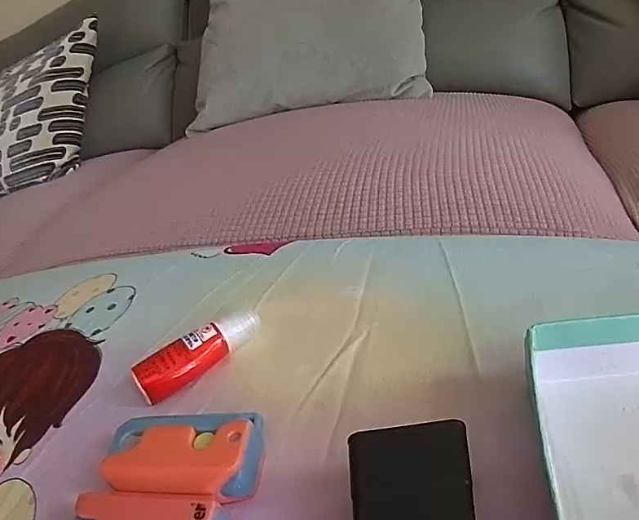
### From the camera, how far is the spot at x=531, y=264? I need it in m. Round it. Number only.
0.28

### Estimate the distance between the camera and the spot at x=44, y=384. I need it in m. Round it. Number only.
0.28

### Estimate how far from the lens the red glue bottle at x=191, y=357 is. I need it in m. Round it. Number only.
0.25

### Given the black charger plug at x=414, y=506 and the orange-and-blue folding toy at x=167, y=510, return the one closer to the camera.
black charger plug

